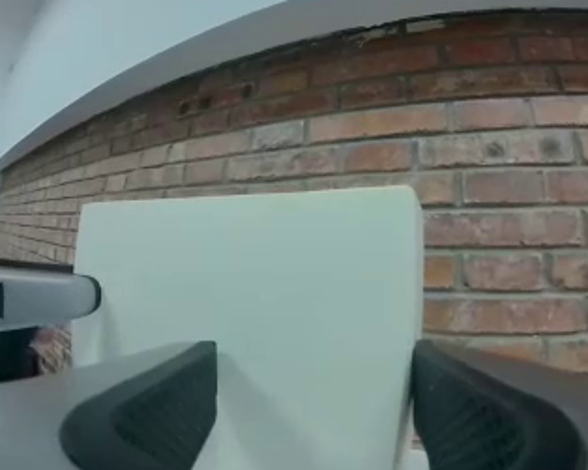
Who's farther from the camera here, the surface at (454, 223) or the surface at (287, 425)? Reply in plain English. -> The surface at (454, 223) is the more distant one.
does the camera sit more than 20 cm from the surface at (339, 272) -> No.
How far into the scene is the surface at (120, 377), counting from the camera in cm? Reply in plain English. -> I'd say 6.0 cm.
